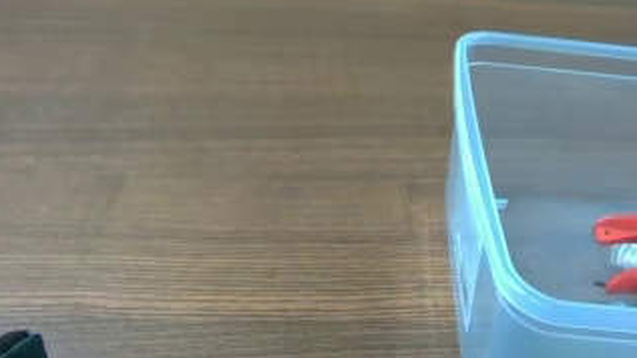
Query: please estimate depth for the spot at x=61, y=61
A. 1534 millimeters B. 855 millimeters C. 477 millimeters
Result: C
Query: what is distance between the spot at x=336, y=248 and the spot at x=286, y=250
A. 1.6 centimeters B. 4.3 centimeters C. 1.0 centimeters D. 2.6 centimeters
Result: D
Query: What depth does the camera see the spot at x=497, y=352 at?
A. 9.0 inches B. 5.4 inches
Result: A
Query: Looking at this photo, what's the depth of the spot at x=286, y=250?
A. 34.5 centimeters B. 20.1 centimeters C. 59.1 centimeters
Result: A
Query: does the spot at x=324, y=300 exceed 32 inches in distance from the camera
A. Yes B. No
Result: B
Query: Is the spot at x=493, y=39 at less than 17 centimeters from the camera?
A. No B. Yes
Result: A
